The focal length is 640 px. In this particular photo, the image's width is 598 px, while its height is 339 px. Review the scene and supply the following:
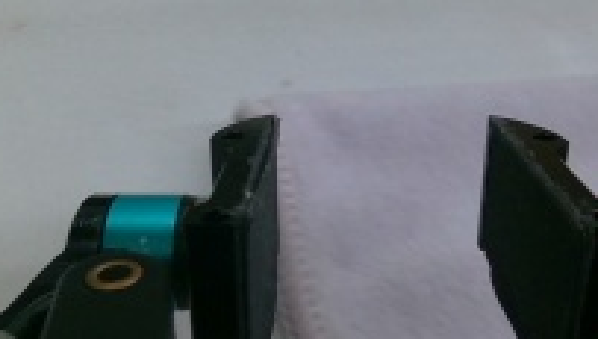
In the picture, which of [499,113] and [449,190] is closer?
[449,190]

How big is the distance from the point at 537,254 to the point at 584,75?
0.149 m

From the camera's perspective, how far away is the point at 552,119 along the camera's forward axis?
0.193 meters

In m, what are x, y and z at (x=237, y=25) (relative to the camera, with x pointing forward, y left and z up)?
(0.184, 0.018, 0.042)

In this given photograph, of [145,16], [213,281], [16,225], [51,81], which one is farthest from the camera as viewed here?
[145,16]

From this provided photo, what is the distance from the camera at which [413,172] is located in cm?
16.8

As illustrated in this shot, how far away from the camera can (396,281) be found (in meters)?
0.147

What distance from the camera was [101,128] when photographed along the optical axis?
0.153 meters

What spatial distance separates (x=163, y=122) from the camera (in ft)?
0.519

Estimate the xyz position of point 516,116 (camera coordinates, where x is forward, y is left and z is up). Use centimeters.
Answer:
(19.0, -6.6, 1.6)

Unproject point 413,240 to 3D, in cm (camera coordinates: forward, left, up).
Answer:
(15.5, -2.8, -1.7)

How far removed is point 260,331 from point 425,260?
7.9 centimetres

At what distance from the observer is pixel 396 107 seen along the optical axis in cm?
18.0

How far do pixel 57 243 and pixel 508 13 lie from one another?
0.546 feet

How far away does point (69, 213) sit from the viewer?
13.8cm

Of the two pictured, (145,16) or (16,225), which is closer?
(16,225)

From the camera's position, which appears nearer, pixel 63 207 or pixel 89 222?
pixel 89 222

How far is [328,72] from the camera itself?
182 mm

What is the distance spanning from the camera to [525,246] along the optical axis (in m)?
0.087

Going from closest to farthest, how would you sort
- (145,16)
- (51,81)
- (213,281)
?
(213,281), (51,81), (145,16)

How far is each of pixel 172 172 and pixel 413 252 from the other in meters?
0.060
